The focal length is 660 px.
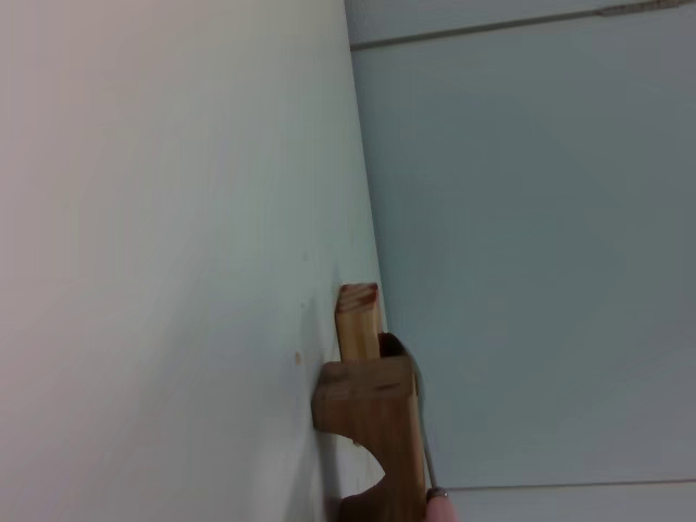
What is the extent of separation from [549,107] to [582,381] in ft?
0.74

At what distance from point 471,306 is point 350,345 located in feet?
0.92

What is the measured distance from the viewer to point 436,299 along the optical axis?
0.51 metres

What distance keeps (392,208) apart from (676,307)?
222mm

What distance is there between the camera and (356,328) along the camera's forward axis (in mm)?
243

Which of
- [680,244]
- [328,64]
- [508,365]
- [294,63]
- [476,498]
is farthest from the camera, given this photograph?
[476,498]

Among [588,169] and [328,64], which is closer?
[328,64]

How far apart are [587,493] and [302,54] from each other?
0.50 metres

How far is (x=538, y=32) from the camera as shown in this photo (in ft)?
1.36

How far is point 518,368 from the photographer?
0.53m

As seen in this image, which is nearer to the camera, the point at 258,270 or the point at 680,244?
the point at 258,270

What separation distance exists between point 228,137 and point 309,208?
0.09 metres

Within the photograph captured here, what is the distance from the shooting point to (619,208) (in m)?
0.46

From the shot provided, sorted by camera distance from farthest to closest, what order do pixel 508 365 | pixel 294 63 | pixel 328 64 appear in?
pixel 508 365
pixel 328 64
pixel 294 63

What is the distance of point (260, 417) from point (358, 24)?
1.124 ft

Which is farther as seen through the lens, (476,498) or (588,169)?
(476,498)

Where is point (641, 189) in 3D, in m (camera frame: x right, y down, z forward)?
(0.203, -0.050, 0.453)

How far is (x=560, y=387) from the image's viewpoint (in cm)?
53.5

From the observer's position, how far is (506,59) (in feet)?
1.39

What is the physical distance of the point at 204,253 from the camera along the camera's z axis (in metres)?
0.11

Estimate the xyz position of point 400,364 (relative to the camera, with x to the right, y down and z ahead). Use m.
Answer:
(0.018, 0.030, 0.199)

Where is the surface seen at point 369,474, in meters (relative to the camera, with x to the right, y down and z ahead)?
(0.013, 0.099, 0.311)

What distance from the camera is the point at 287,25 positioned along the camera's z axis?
209mm
